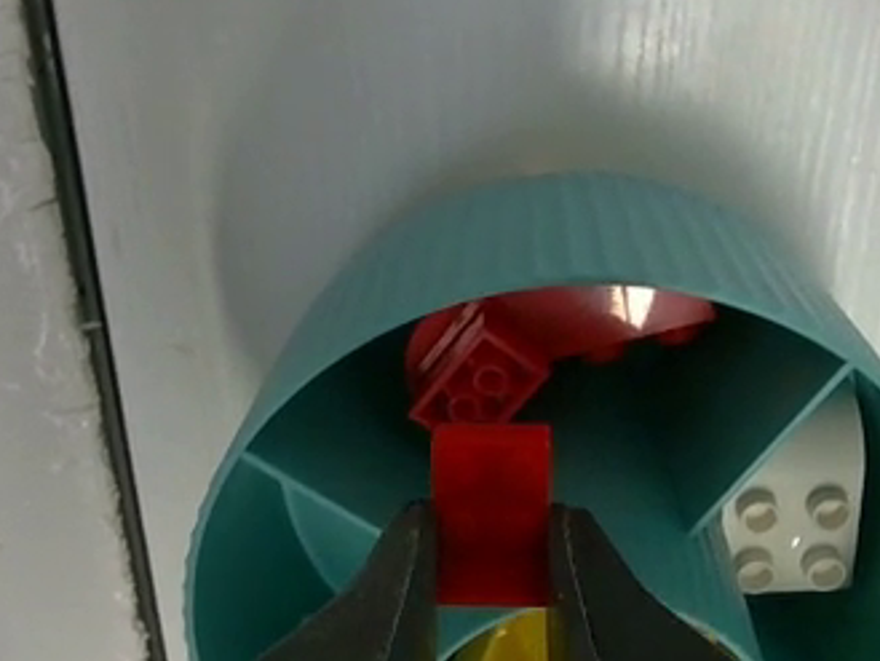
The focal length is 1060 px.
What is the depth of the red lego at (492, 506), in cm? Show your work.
Real size ≈ 2.4 cm
Edge pixels: (492, 424), (492, 606)
Size in the image = 606 − 424 = 182 px
Distance from the camera = focal length × real size / size in the image = 1060 × 2.4 / 182 = 14.0 cm
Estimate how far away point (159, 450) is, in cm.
28.3
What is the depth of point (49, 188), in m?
0.250
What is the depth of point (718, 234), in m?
0.200
